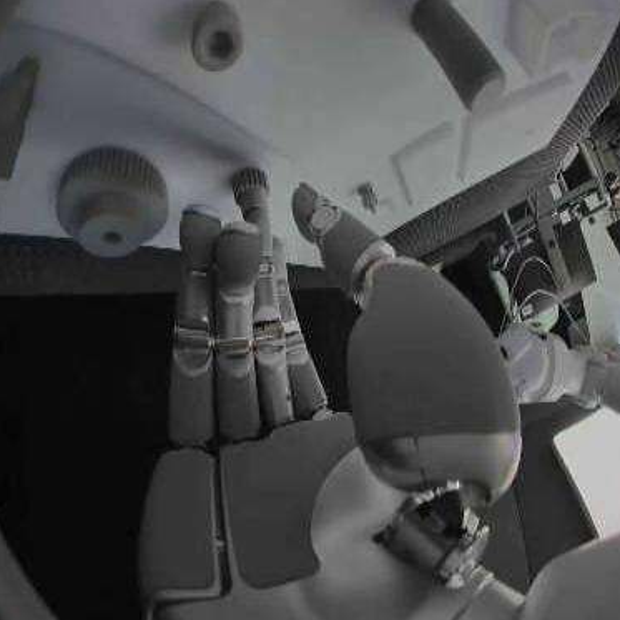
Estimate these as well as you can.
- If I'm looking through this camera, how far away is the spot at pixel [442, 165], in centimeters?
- 16.0cm
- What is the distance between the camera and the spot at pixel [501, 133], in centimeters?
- 12.9cm
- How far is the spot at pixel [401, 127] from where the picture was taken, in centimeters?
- 11.4cm
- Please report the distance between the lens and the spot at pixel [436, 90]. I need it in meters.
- 0.085m
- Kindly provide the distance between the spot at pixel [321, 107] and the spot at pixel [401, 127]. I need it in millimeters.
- 66mm
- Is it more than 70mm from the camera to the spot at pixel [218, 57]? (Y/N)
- N
